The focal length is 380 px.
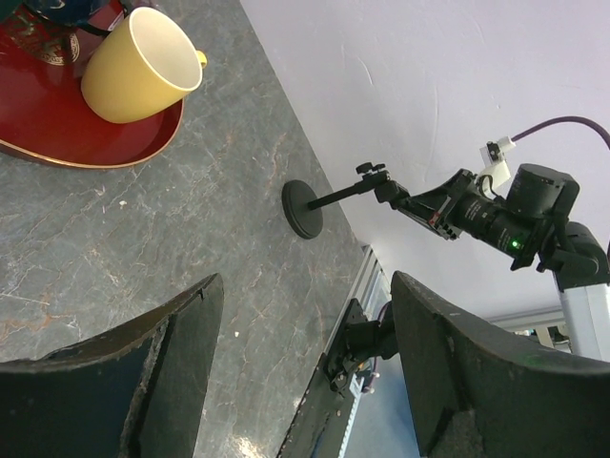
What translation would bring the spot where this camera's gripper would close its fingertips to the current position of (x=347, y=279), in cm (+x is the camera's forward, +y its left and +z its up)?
(62.4, -7.8, -8.2)

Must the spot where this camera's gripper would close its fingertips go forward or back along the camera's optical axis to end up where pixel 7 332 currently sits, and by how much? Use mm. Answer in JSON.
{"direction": "forward", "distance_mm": 121}

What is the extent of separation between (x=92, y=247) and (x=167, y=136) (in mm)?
156

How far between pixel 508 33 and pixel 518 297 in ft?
1.898

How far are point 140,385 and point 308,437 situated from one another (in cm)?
50.9

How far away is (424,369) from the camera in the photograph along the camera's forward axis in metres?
0.104

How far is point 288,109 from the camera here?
778 millimetres

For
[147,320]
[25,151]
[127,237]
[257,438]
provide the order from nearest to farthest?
[147,320] < [25,151] < [127,237] < [257,438]

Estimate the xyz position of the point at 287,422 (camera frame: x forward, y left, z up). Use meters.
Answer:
(0.493, 0.031, -0.254)

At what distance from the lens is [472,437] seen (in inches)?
2.93

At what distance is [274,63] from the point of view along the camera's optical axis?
79.4 centimetres

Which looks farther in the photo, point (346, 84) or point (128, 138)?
point (346, 84)

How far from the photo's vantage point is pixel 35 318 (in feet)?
0.941

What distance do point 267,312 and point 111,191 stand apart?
25.8cm

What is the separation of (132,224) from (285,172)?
0.349m

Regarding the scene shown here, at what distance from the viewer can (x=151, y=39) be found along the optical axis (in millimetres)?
362

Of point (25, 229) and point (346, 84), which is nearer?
point (25, 229)

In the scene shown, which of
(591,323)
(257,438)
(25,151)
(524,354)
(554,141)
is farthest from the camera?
(554,141)

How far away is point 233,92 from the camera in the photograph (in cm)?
62.1

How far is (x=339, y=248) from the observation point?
78.9cm

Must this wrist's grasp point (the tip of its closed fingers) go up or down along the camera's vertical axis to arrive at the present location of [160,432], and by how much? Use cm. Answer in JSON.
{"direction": "down", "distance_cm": 2.9}

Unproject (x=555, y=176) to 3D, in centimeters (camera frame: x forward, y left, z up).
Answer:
(45.3, -30.0, 6.6)

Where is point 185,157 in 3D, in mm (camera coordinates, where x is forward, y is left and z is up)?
(479, 161, 93)

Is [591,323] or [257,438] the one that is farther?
[591,323]

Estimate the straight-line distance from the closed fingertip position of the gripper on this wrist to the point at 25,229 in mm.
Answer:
274

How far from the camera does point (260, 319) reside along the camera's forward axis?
0.509m

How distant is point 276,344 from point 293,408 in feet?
0.291
